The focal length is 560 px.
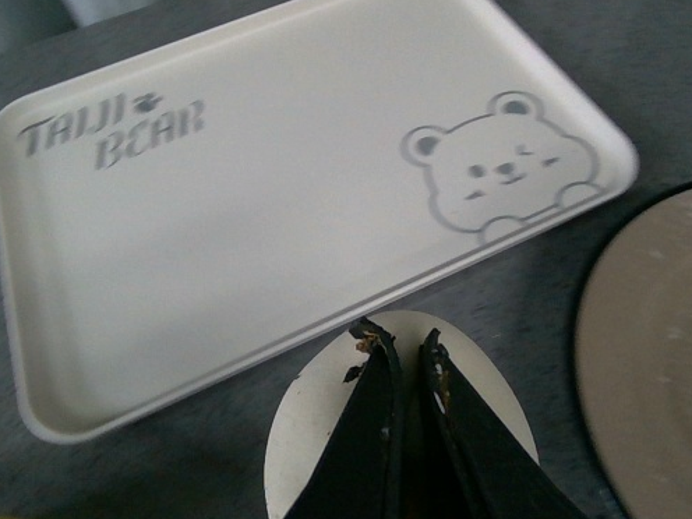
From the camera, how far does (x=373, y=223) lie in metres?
0.35

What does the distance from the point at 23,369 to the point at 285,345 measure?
138 mm

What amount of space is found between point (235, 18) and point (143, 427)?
337 mm

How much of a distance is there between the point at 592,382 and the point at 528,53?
0.26 meters

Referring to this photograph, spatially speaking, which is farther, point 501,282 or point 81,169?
point 81,169

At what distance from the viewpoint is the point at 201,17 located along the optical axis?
0.47 metres

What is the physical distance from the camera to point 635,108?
38.3 centimetres

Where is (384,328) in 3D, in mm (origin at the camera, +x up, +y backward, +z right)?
(-12, -102, 7)

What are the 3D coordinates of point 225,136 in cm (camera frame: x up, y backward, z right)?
(8.8, -39.5, -8.6)

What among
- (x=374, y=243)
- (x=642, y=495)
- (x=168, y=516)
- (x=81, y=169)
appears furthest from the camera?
(x=81, y=169)

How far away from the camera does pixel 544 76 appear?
39.2cm

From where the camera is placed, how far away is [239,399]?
0.960 ft

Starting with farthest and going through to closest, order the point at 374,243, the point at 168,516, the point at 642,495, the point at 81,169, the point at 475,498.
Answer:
the point at 81,169
the point at 374,243
the point at 168,516
the point at 642,495
the point at 475,498

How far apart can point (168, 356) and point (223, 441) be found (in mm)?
58

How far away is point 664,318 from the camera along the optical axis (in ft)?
0.90

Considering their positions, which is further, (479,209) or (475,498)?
(479,209)

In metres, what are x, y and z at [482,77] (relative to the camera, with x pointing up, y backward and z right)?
(0.135, -0.407, 0.101)

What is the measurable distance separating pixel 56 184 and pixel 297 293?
0.20 m

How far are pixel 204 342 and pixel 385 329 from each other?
226 mm

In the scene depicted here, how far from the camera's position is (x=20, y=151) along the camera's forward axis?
1.315 ft

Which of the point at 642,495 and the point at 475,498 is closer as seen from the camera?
the point at 475,498

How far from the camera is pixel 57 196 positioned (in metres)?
0.38

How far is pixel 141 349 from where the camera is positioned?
1.014ft
